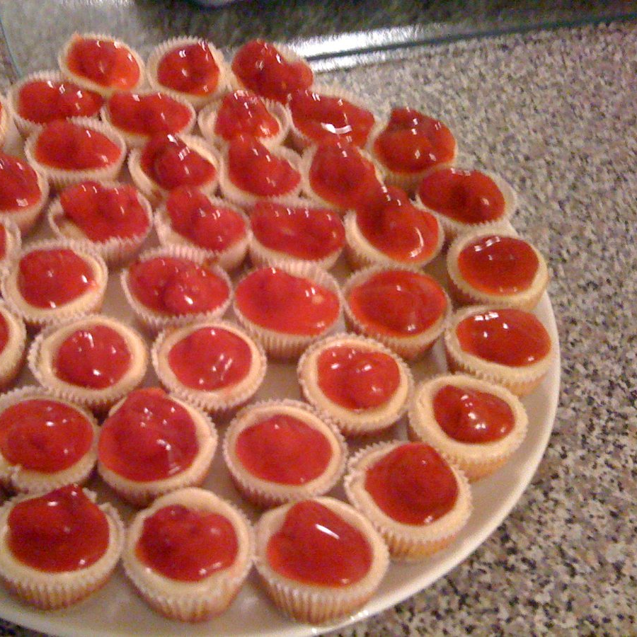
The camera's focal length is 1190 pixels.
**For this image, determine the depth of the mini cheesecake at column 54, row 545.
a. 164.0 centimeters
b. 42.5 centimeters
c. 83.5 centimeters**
b

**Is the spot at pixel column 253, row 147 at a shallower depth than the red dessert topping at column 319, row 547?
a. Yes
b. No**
b

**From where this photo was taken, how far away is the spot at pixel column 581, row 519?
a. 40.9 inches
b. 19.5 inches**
b

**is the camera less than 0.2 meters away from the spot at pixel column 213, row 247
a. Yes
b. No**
b

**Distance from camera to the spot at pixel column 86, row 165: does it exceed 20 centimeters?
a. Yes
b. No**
a

